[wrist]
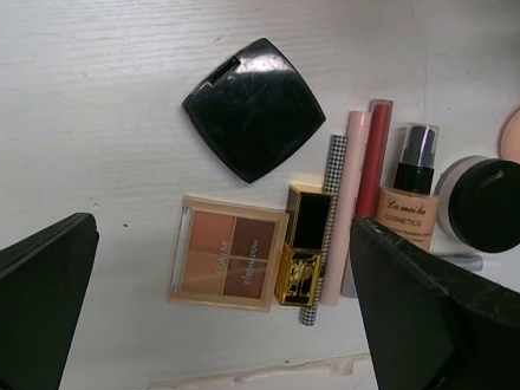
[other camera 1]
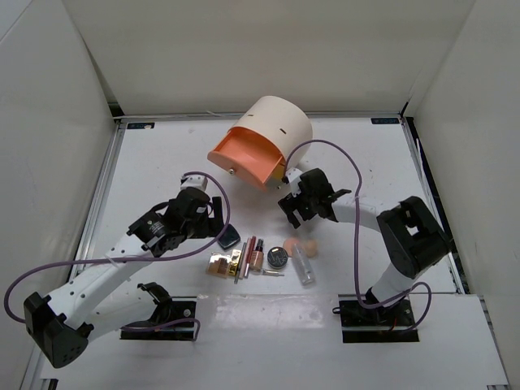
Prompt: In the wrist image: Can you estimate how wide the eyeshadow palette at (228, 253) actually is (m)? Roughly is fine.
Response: It measures about 0.07m.

